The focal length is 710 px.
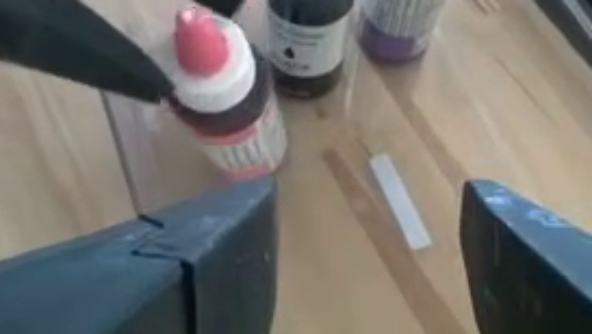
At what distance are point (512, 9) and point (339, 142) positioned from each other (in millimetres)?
117

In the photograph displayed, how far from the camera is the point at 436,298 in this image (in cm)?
28.2

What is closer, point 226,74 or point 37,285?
point 37,285

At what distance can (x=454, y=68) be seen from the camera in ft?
1.073

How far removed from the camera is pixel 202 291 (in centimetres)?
6.9

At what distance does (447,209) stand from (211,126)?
0.387ft

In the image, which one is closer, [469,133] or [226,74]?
[226,74]

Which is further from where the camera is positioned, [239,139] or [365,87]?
[365,87]

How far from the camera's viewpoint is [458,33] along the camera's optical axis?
1.100 ft

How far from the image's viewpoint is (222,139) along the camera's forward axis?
244 mm

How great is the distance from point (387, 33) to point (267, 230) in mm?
226

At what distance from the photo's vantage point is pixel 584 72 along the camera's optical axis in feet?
1.077

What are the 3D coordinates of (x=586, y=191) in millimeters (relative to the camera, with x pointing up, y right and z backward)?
(-10, 126, -302)

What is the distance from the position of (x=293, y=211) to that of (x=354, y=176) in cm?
3.0

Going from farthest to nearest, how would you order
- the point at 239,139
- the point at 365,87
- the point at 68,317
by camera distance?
the point at 365,87 > the point at 239,139 > the point at 68,317

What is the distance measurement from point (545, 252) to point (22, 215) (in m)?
0.253

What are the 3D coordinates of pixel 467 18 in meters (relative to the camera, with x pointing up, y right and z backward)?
(0.074, 0.085, -0.339)

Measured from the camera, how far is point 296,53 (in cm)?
28.2

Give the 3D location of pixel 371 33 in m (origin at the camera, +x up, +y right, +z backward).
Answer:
(0.060, 0.035, -0.312)

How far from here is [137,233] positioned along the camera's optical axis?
78 mm

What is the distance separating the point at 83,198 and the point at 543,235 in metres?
0.241

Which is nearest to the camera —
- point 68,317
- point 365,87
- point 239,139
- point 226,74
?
point 68,317

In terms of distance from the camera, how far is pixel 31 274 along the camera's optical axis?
6.4 cm
